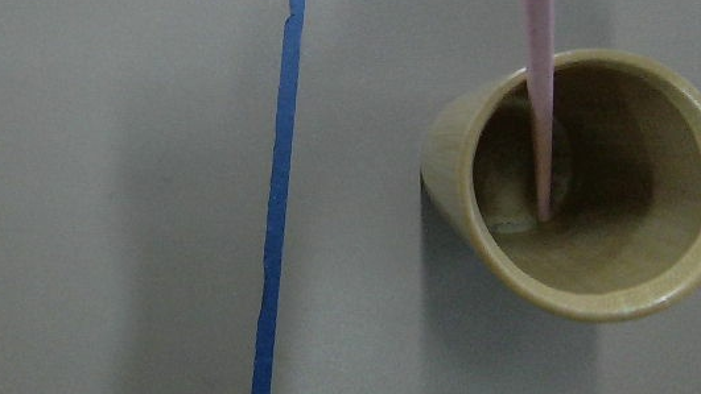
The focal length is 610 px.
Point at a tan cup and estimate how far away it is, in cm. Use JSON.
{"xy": [615, 254], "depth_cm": 21.8}
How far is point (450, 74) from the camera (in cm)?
31.6
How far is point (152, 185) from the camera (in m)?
0.332
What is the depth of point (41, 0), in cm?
34.3
